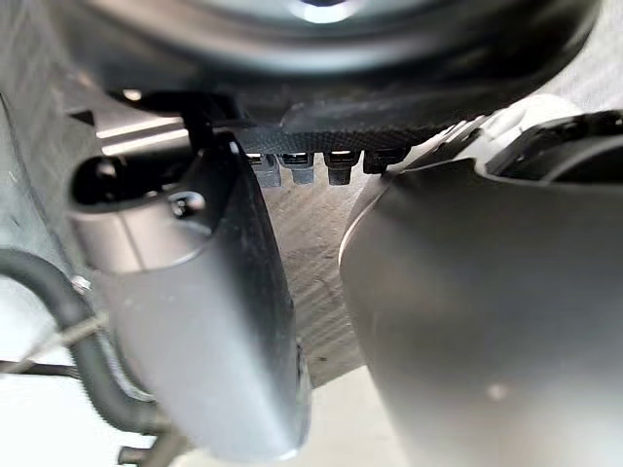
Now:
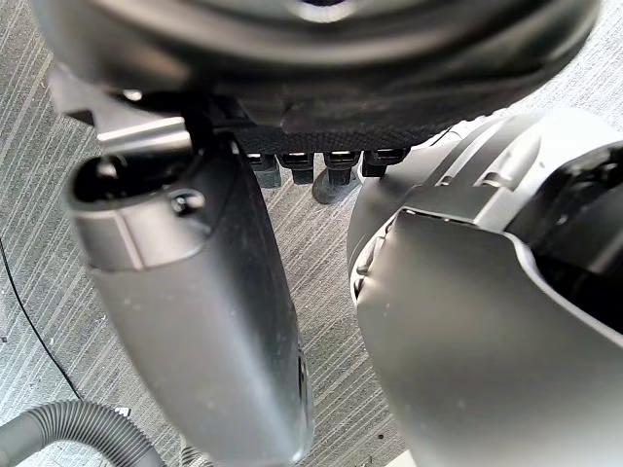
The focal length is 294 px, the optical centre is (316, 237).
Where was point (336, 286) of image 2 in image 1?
[296, 219]
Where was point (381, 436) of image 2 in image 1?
[321, 360]
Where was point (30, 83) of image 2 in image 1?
out of view
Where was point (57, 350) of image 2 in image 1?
[63, 236]
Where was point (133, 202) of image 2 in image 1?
on the gripper
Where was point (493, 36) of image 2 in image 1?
on the gripper
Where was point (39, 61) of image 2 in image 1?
out of view
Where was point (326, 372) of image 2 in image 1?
hidden
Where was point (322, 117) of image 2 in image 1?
on the gripper
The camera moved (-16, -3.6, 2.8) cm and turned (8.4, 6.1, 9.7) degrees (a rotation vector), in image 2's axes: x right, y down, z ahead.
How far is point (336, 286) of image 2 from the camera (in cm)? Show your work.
In image 1: (296, 219)
Lens distortion: small
Corrected for the turn = (296, 219) rotated by (-8.4, -6.1, -9.7) degrees = (265, 268)
Parallax in x = 265 - 336 = -71 px
Pixels from centre = 265 - 316 = -51 px
Depth = (focal length × move right - pixels from centre × move ahead) / parallax = (294 × (-16) - (-51) × 2.8) / (-71) = (-4704 - (-142.8)) / (-71) = -4561.2 / (-71) = 64.2 cm
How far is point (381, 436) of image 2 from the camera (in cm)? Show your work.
In image 1: (321, 360)
Lens distortion: small
Corrected for the turn = (321, 360) rotated by (-8.4, -6.1, -9.7) degrees = (315, 414)
Parallax in x = 315 - 381 = -66 px
Pixels from centre = 315 - 316 = -1 px
Depth = (focal length × move right - pixels from centre × move ahead) / parallax = (294 × (-16) - (-1) × 2.8) / (-66) = (-4704 - (-2.8)) / (-66) = -4701.2 / (-66) = 71.2 cm
